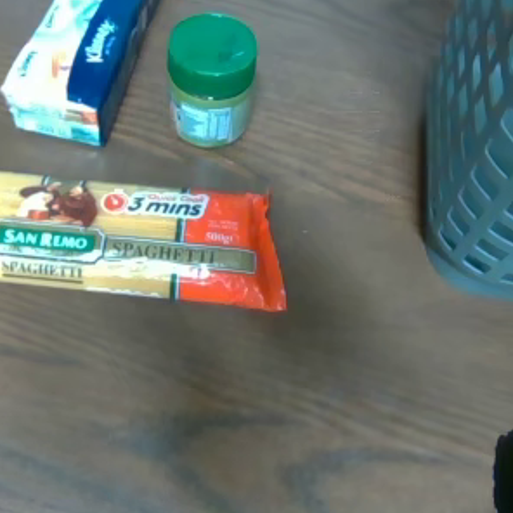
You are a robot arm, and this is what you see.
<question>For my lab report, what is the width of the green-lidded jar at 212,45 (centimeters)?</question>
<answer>About 6.0 cm</answer>
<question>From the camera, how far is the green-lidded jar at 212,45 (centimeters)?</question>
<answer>About 40.6 cm</answer>
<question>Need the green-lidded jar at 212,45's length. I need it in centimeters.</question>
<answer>About 9.9 cm</answer>
